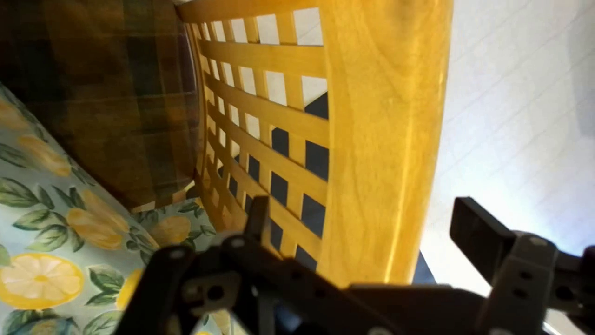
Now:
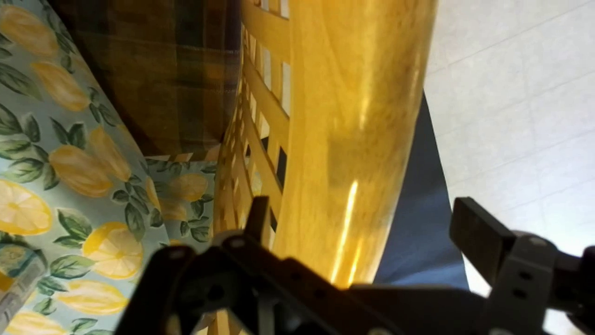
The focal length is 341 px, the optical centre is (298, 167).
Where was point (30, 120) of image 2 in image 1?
[40, 190]
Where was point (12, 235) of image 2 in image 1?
[39, 311]
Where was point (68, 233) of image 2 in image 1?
[100, 290]
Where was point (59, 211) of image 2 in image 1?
[91, 269]
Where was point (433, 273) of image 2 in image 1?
hidden
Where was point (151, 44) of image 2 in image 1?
[111, 100]
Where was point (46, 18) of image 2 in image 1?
[4, 95]
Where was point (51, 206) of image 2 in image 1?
[82, 267]
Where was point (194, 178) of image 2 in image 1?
[173, 220]
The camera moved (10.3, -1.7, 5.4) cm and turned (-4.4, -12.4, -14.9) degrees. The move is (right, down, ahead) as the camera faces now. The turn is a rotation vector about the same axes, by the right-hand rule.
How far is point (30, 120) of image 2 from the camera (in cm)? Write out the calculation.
Match in image 1: (40, 190)
Lens distortion: small
Corrected for the turn = (40, 190) rotated by (4.4, 12.4, 14.9) degrees = (145, 112)
Disparity in x = 145 - 30 = 115 px
Pixels from centre = 145 - 298 = -153 px
Depth = (focal length × move right - pixels from centre × move ahead) / disparity = (341 × 10.3 - (-153) × 5.4) / 115 = (3512.3 - (-826.2)) / 115 = 4338.5 / 115 = 37.7 cm
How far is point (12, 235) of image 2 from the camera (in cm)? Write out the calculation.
Match in image 1: (39, 311)
Lens distortion: small
Corrected for the turn = (39, 311) rotated by (4.4, 12.4, 14.9) degrees = (124, 213)
Disparity in x = 124 - 12 = 112 px
Pixels from centre = 124 - 298 = -174 px
Depth = (focal length × move right - pixels from centre × move ahead) / disparity = (341 × 10.3 - (-174) × 5.4) / 112 = (3512.3 - (-939.6)) / 112 = 4451.9 / 112 = 39.7 cm
